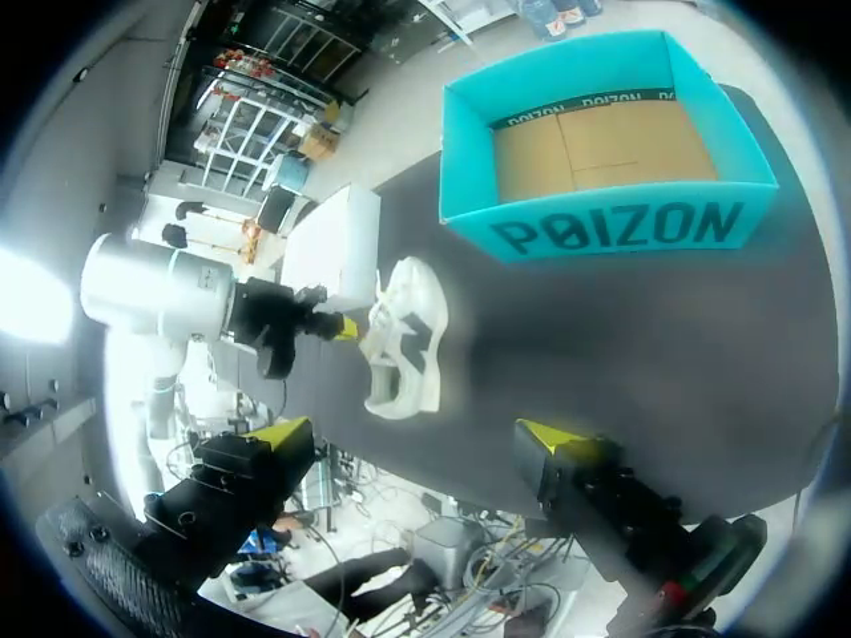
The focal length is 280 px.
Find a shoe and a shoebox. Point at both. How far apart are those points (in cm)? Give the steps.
Shoe: pixel (408, 315), depth ≈ 46.9 cm
Shoebox: pixel (595, 145), depth ≈ 31.3 cm
Gap in the image plane ≈ 39.9 cm
Depth gap = 46.9 − 31.3 = 15.6 cm
Distance = √(gap in the image plane² + depth gap²) = √(39.9² + 15.6²) = 42.8 cm
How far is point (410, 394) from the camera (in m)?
0.43
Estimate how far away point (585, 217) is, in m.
0.24
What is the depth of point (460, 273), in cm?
48.1
